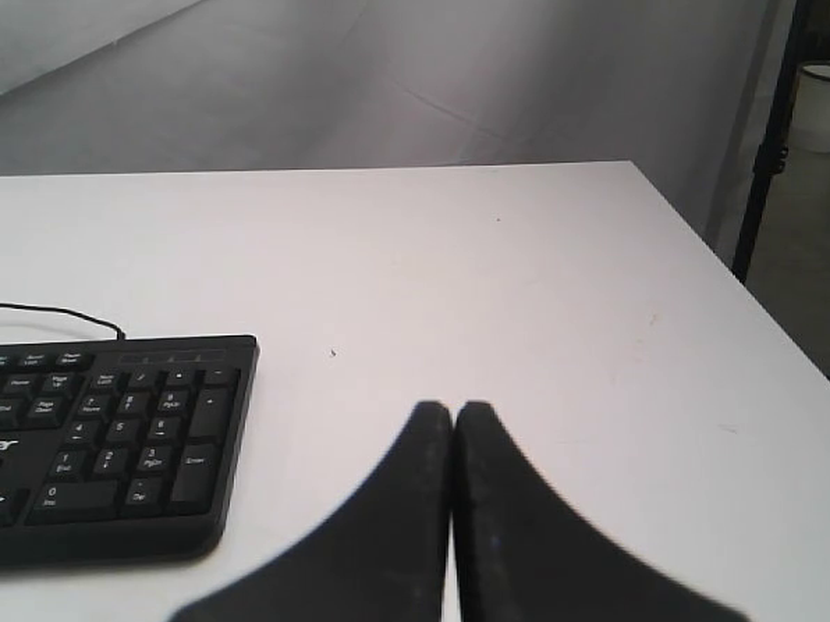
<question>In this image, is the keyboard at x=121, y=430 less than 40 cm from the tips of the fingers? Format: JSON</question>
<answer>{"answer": true}</answer>
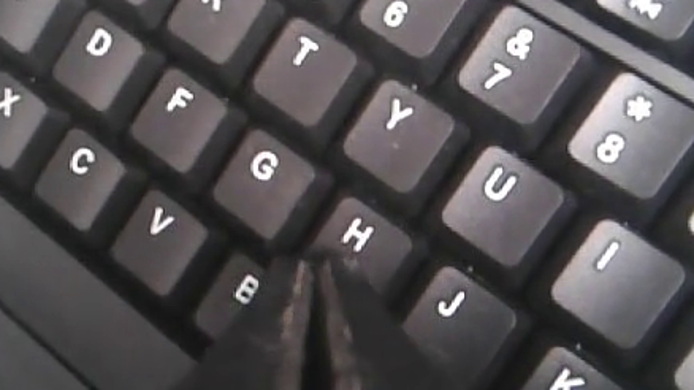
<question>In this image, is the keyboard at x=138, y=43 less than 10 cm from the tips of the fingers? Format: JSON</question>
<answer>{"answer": true}</answer>
